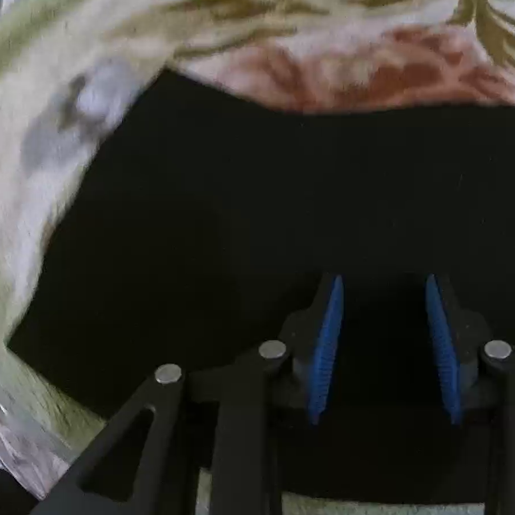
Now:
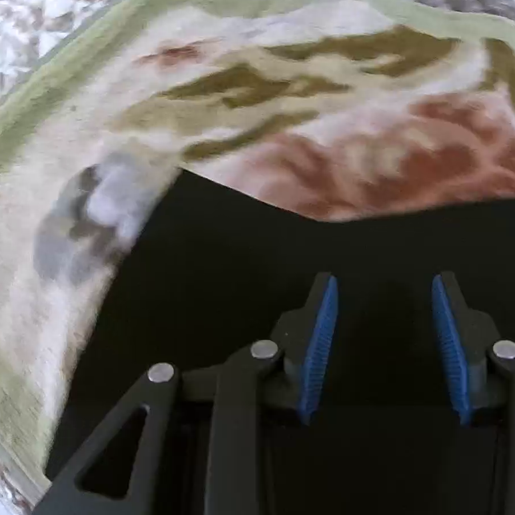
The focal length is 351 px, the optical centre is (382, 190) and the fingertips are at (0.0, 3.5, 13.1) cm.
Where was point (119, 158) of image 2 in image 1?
[110, 60]
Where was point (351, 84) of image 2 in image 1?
[330, 10]
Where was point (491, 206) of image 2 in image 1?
[451, 108]
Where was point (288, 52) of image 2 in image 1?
out of view
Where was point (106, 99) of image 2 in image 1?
[99, 15]
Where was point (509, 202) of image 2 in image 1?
[469, 107]
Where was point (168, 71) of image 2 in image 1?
out of view
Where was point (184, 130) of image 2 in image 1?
[173, 36]
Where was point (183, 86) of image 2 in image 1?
[173, 2]
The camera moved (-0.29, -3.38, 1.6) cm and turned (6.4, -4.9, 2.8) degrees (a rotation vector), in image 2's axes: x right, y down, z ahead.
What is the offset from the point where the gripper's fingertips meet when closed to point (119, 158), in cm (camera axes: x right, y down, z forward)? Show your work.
In image 1: (110, 60)
Lens distortion: too large to triangulate
Depth: about 16.3 cm
Right of the camera: about -15.4 cm
Down from the camera: about -1.9 cm
From the fingertips = (right, down, depth) - fingertips = (-15.4, -1.9, 16.3) - (0.0, 3.5, 13.1) = (-15.4, -5.4, 3.2) cm
Between the fingers? no
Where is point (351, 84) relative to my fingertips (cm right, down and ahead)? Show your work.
In image 1: (330, 10)
Lens distortion: too large to triangulate
Depth: about 25.2 cm
Right of the camera: about -2.2 cm
Down from the camera: about -7.9 cm
From the fingertips = (right, down, depth) - fingertips = (-2.2, -7.9, 25.2) - (0.0, 3.5, 13.1) = (-2.2, -11.4, 12.1) cm
Between the fingers? no
